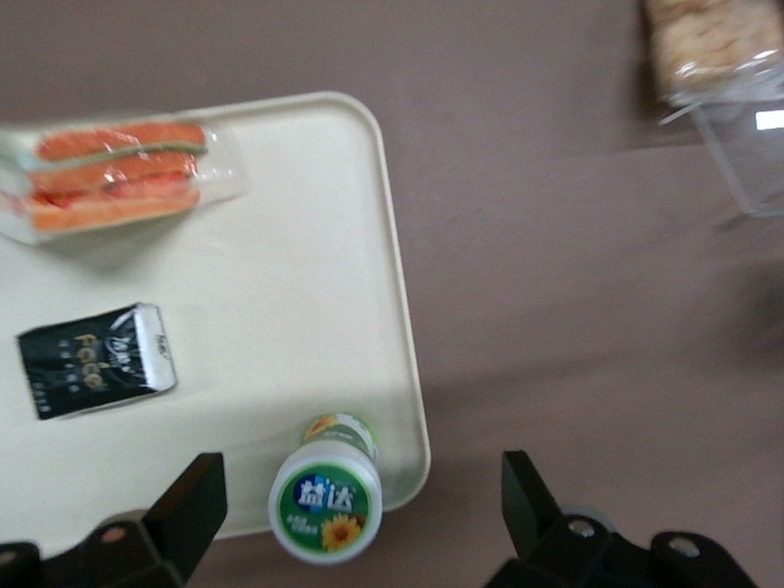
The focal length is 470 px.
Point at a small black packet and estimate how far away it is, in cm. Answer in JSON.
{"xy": [97, 360], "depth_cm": 27.2}
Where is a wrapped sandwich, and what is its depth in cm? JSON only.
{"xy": [118, 178], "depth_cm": 23.8}
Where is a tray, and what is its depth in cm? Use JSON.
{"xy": [294, 283], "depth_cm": 30.5}
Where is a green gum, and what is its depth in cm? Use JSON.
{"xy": [325, 502], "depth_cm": 18.4}
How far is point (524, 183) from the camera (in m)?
0.311
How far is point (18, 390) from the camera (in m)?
0.300
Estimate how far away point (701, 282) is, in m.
0.316
